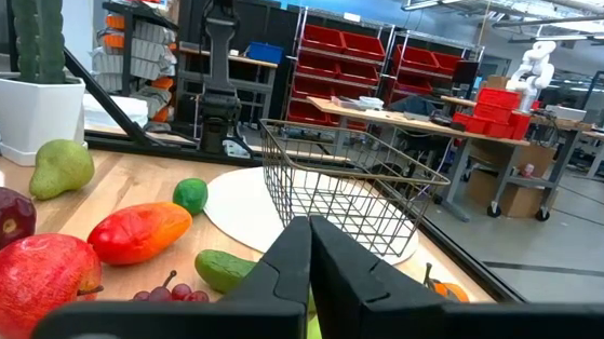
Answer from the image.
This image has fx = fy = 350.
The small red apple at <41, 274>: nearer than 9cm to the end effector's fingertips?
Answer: no
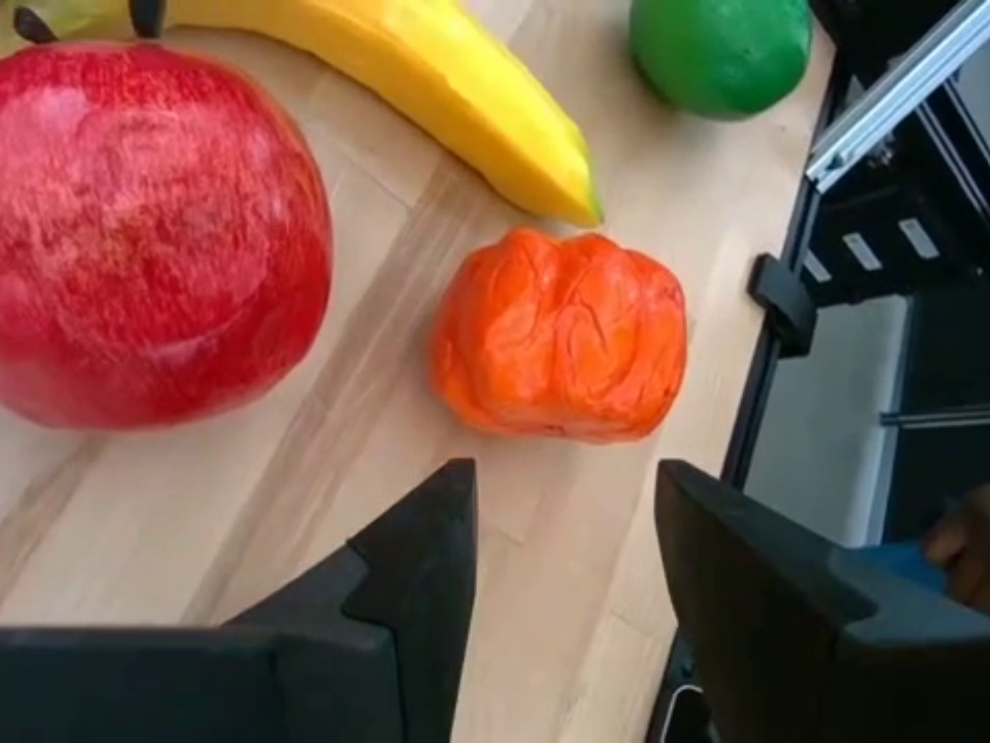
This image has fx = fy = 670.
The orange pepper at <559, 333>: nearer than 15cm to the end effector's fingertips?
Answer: yes
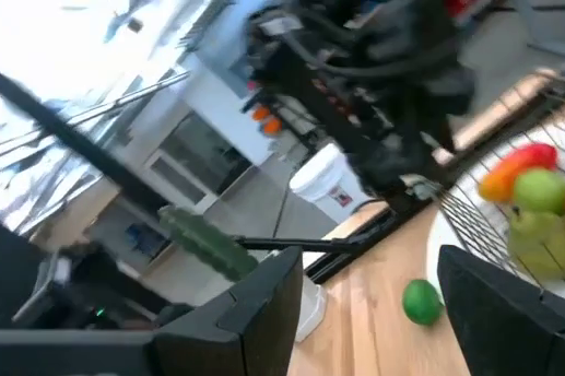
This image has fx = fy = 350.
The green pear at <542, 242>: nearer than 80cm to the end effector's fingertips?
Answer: yes
